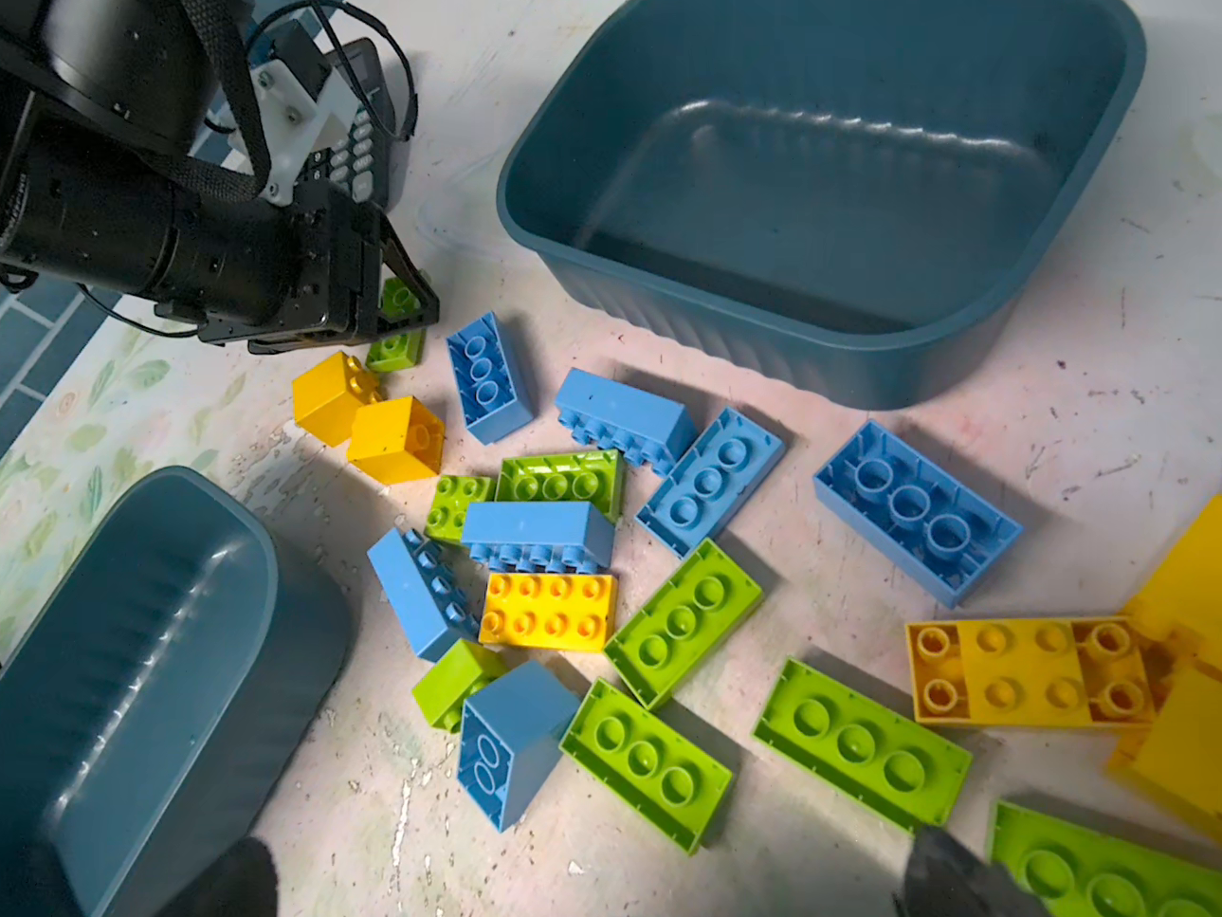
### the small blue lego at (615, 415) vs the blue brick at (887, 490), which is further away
the small blue lego

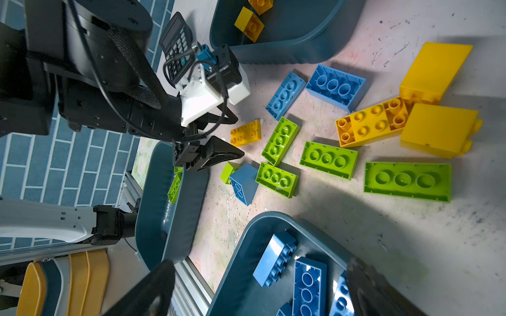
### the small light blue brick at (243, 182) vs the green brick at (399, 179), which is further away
the small light blue brick

